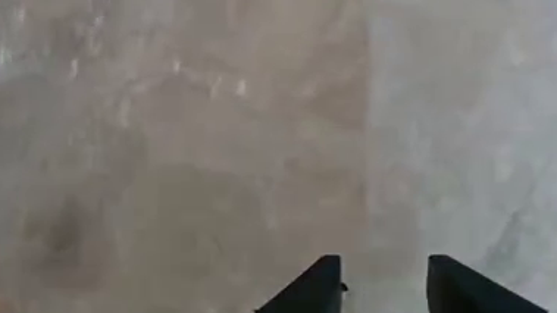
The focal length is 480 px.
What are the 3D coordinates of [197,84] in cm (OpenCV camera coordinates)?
(-2.0, -1.8, 12.1)

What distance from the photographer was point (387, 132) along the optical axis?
0.403 feet

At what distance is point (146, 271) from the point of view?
0.386 ft

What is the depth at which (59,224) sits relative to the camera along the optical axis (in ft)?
0.386

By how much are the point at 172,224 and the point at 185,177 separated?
0.012m

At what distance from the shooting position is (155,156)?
0.393ft

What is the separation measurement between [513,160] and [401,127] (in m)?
0.033

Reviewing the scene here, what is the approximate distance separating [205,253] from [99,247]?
2.5 cm

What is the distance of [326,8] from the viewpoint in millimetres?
124

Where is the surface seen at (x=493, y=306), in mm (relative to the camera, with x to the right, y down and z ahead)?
(34, 24, 71)

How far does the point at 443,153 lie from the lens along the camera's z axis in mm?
123

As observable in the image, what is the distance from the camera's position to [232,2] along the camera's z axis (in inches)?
4.85

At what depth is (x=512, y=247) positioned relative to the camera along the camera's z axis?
122mm

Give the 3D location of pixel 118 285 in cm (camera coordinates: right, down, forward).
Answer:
(-3.9, 3.1, 11.7)

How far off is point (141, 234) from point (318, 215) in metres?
0.043

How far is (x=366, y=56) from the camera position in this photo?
0.406 feet

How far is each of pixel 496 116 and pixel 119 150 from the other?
0.319 ft

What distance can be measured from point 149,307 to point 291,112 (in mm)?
60
